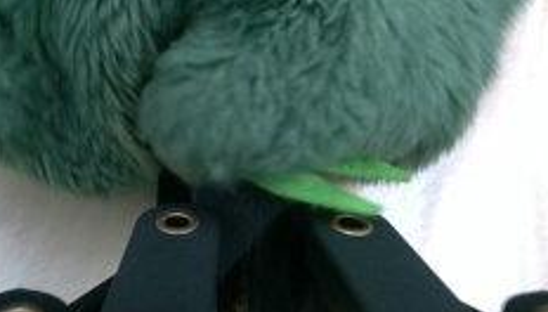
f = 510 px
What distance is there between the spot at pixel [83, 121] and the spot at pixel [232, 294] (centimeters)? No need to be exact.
4 cm
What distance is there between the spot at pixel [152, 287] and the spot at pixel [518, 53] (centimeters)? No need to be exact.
13 cm
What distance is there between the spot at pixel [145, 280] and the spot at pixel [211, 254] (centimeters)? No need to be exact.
1 cm
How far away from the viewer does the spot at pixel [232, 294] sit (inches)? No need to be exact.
3 in
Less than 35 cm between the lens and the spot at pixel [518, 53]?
yes
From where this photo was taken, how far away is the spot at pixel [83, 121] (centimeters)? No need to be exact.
8 cm
